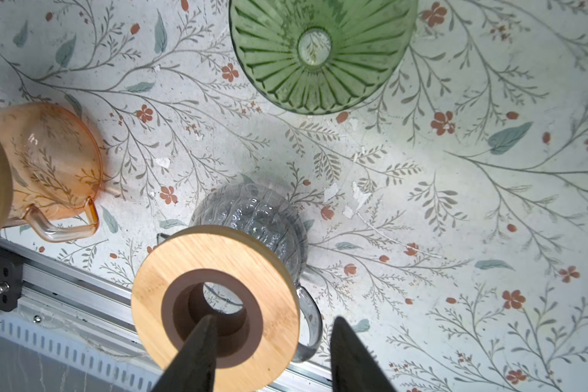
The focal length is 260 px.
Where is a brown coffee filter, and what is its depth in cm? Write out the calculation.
Pixel: (207, 254)
Edge pixels: (139, 268), (296, 346)
Size in the image = √((296 − 139)² + (346 − 268)²) = 175 px
Physical size ≈ 9.7 cm
Distance = focal length × physical size / size in the image = 260 × 9.7 / 175 = 14.4 cm
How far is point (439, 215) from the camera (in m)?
0.22
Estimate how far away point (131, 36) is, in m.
0.23
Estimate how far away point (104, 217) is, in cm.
26.9
